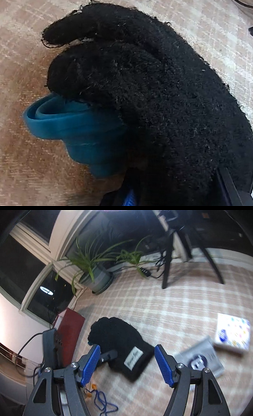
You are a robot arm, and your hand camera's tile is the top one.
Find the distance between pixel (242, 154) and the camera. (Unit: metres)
It's about 0.115 m away.
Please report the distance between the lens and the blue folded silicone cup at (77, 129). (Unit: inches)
Its depth is about 3.3 in.
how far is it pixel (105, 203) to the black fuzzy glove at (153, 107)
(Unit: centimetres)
Around 4.6 cm, point to point.
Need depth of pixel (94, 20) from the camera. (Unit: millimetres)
I'd say 90 mm.
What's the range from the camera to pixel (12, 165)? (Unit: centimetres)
It's roughly 10.8 cm from the lens.
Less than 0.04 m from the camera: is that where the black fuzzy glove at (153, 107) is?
no
